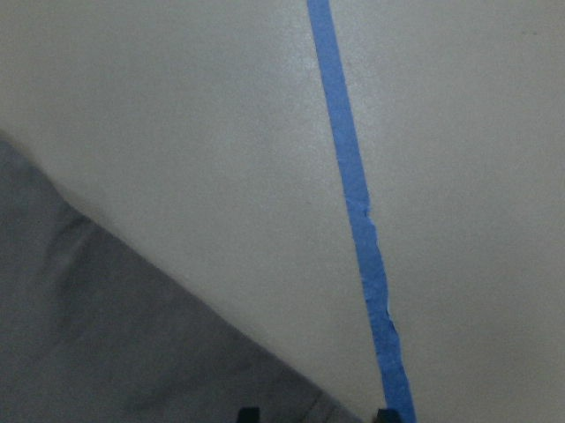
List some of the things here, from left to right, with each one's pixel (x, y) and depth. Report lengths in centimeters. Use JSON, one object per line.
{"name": "dark gray cloth", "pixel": [91, 330], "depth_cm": 16.9}
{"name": "blue tape strip", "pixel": [386, 339], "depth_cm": 16.4}

